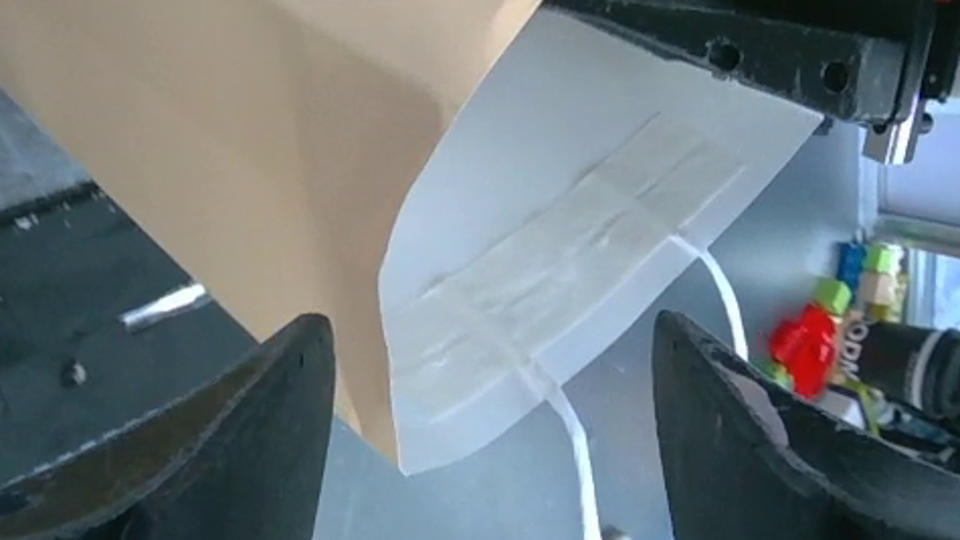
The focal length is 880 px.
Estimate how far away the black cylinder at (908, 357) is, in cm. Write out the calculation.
Physical span ≈ 7.5 cm
Edges: (890, 397), (923, 328)
Span in the image = √((923 - 890)² + (397 - 328)²) = 76 px
Distance from the camera = focal length · physical span / span in the image = 880 · 7.5 / 76 = 86.8 cm
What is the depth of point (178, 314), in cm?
43.1
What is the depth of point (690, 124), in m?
0.32
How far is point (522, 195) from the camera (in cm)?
30.9
